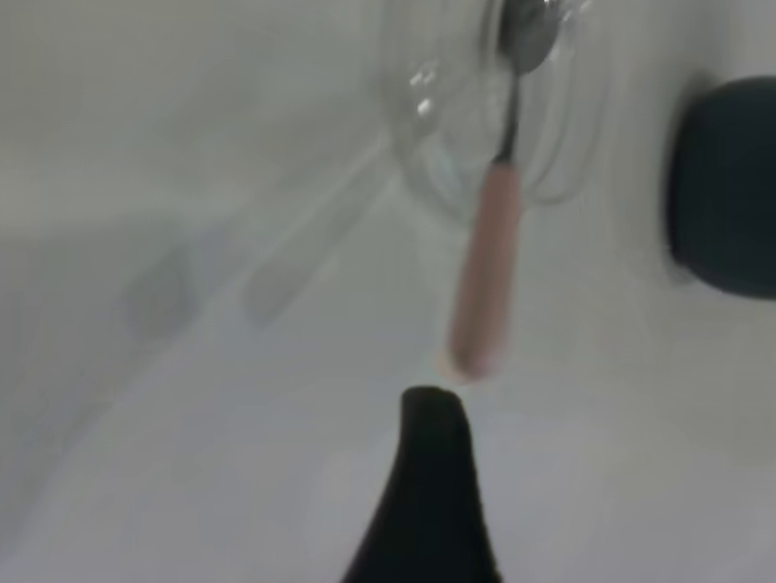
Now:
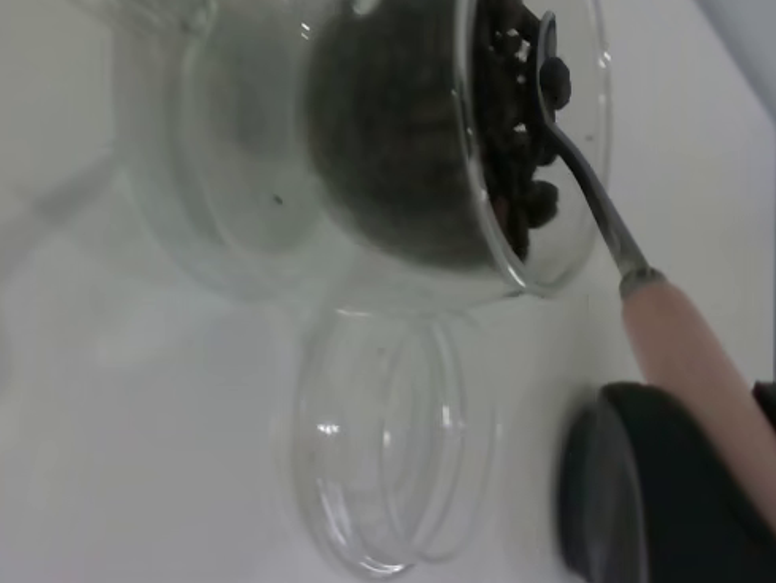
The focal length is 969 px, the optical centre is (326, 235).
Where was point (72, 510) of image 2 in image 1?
[167, 64]
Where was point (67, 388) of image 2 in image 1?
out of view
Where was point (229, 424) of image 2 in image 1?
[333, 13]
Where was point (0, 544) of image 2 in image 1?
[92, 81]
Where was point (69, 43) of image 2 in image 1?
out of view
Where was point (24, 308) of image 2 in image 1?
out of view
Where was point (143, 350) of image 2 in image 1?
out of view
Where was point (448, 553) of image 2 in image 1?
[554, 212]
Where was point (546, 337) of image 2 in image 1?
[670, 4]
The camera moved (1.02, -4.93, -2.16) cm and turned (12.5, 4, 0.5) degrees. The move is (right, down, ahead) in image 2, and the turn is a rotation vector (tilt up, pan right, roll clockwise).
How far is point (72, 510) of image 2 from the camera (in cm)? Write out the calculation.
Same point in image 1: (167, 64)
Lens distortion: small
With the camera's turn undone = (167, 64) rotated by (-12.5, -4, -0.5) degrees = (99, 278)
Shift in y = 278 − 510 = -232 px
Pixels from centre = 278 − 235 = 43 px
Depth = (focal length × move down − pixels from centre × move ahead) ÷ shift = (969 × (-4.93) − 43 × (-2.16)) ÷ (-232) = (-4777.17 − (-92.88)) ÷ (-232) = -4684.29 ÷ (-232) = 20.2 cm
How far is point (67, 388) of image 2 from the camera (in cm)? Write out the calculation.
Same point in image 1: out of view, so can't triangulate
Depth by eye ≈ 20.4 cm
